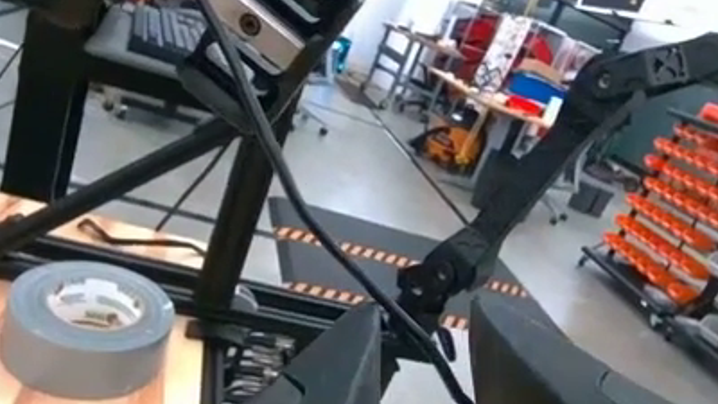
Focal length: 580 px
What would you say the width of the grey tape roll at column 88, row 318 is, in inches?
roughly 5.1 in
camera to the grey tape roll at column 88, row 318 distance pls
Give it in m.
I'd say 0.508 m.
